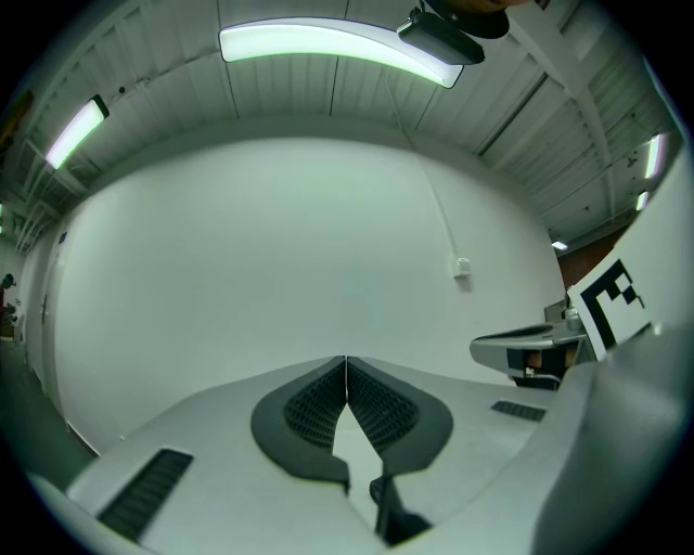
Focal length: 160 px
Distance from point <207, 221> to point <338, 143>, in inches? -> 32.8 inches
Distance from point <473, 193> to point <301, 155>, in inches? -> 46.6 inches
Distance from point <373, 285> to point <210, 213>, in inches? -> 30.0 inches
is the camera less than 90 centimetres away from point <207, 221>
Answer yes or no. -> yes
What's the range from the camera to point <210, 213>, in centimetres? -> 56.8 centimetres
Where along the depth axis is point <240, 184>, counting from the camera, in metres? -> 0.631 metres
